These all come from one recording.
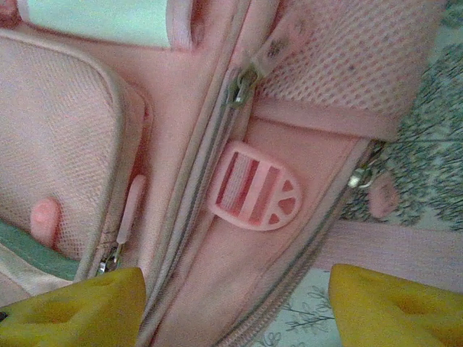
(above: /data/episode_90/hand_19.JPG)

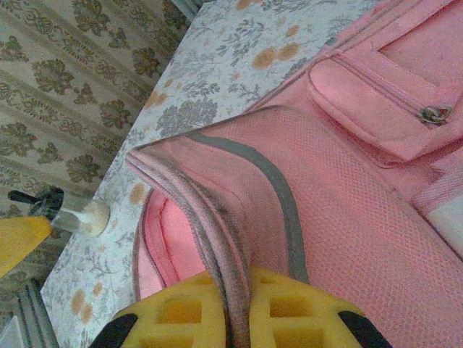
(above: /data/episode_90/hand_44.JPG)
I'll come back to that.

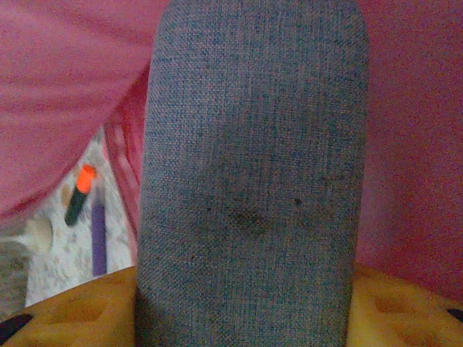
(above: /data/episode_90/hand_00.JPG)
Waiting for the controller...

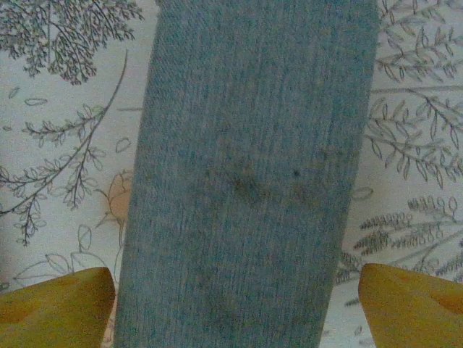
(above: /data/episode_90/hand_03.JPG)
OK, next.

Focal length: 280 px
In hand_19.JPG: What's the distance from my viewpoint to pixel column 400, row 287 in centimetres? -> Approx. 7.2 cm.
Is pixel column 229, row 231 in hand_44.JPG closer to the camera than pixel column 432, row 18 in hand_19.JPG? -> Yes.
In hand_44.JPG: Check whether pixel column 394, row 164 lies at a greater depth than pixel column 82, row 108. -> No.
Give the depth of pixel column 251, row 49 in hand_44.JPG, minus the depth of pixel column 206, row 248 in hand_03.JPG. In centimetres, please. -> 38.2 cm.
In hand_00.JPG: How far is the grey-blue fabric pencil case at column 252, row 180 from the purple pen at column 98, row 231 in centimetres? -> Approx. 36.3 cm.
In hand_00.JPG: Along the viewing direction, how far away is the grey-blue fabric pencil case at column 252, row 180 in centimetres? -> Approx. 6.4 cm.
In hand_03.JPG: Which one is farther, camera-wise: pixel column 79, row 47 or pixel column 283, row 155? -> Pixel column 79, row 47.
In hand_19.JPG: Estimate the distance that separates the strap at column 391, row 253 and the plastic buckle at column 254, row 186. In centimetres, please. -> Approx. 7.3 cm.
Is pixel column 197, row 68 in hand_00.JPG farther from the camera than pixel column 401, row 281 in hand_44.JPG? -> No.
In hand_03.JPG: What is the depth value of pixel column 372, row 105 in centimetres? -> Approx. 10.1 cm.
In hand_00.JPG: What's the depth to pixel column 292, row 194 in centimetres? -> Approx. 6.4 cm.
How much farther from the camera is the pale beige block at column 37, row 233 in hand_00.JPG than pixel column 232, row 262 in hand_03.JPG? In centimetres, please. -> 40.5 cm.
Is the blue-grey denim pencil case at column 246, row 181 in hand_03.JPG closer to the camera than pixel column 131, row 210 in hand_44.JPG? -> Yes.
